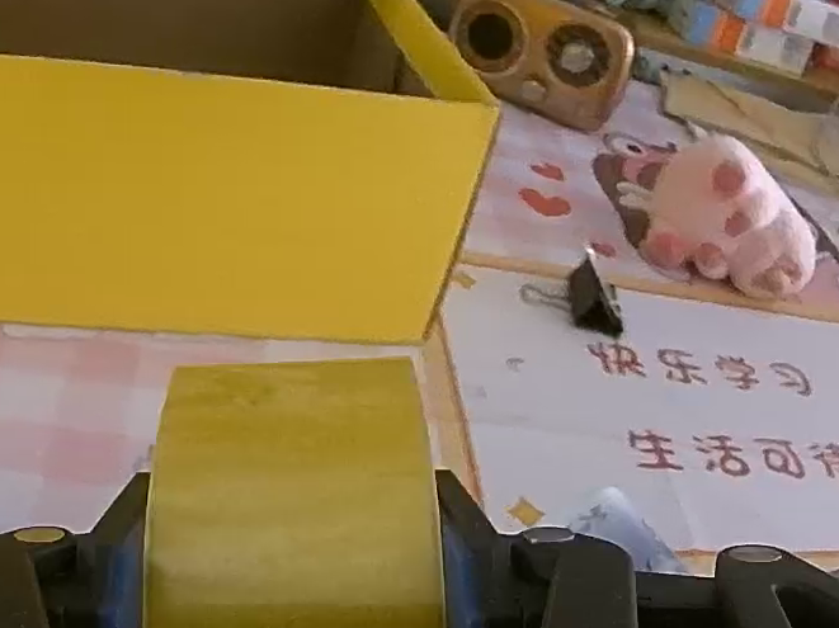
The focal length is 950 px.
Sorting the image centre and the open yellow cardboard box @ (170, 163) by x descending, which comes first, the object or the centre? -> the centre
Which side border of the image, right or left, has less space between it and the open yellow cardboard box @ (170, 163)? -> left
